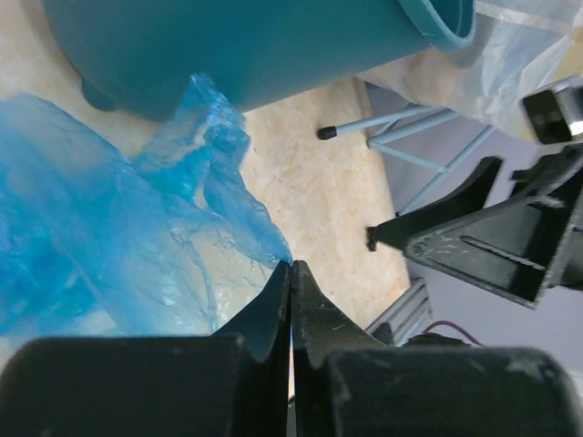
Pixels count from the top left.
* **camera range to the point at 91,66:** 293 mm
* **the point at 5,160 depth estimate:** 270 mm
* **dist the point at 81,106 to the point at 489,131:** 644 mm
